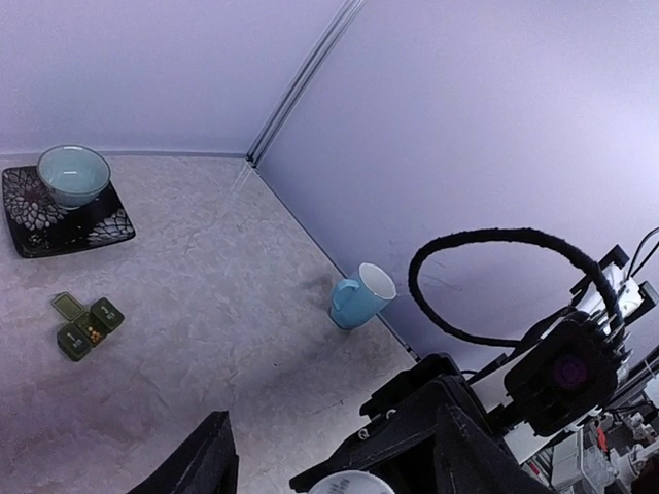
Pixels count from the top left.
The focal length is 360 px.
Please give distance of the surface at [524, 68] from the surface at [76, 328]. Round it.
0.84 meters or so.
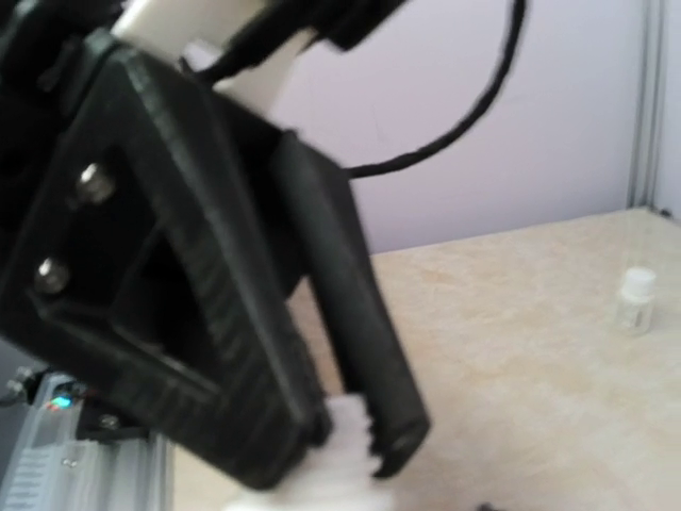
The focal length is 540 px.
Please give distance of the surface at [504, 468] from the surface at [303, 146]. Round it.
0.32 meters or so.
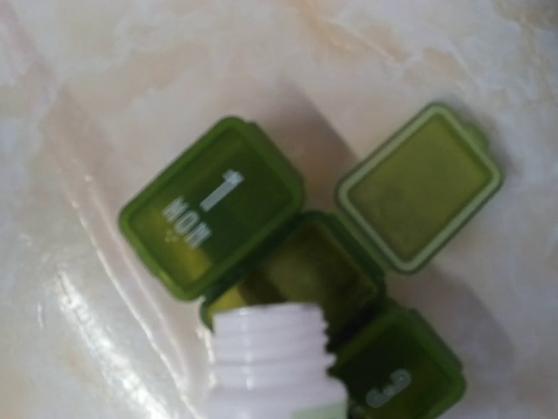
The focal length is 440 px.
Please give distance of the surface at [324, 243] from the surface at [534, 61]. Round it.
0.09 meters or so.
